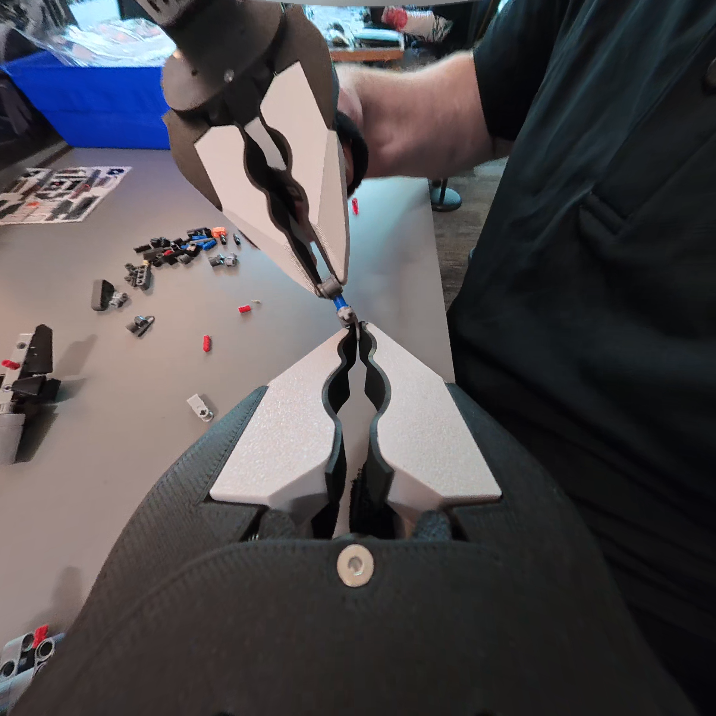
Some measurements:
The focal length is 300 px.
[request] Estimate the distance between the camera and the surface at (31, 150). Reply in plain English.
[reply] The camera is 49 centimetres from the surface at (31, 150).
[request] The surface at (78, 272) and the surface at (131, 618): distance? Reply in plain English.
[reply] Straight line: 39 centimetres.
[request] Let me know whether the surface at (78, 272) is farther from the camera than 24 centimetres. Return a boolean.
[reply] true
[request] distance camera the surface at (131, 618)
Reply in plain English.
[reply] I'd estimate 4 centimetres.
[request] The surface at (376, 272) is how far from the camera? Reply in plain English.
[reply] That's 30 centimetres.
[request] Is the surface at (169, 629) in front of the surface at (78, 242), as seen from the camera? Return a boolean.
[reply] true
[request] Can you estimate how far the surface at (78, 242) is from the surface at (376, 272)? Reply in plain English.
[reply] About 34 centimetres, straight-line.
